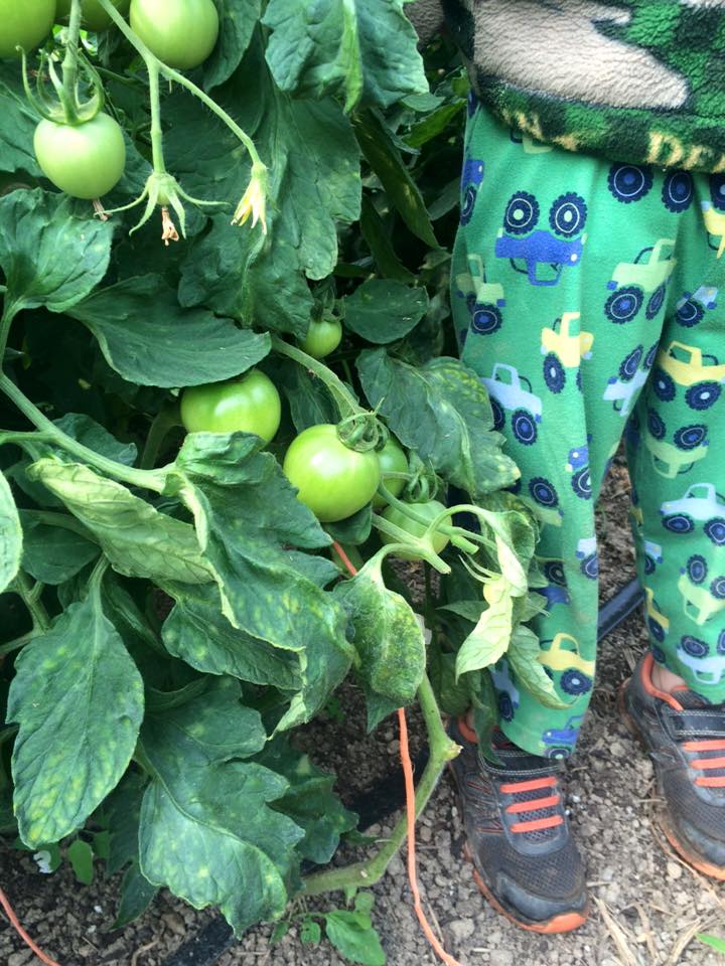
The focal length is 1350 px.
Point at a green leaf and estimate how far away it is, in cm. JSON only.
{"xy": [264, 557], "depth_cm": 76.9}
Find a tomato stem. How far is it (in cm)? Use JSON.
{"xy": [401, 827], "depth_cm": 101.1}
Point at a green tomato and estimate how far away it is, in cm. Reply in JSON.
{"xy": [234, 407], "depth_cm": 82.0}
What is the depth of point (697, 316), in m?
0.954
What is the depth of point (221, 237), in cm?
82.3
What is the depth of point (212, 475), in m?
0.749
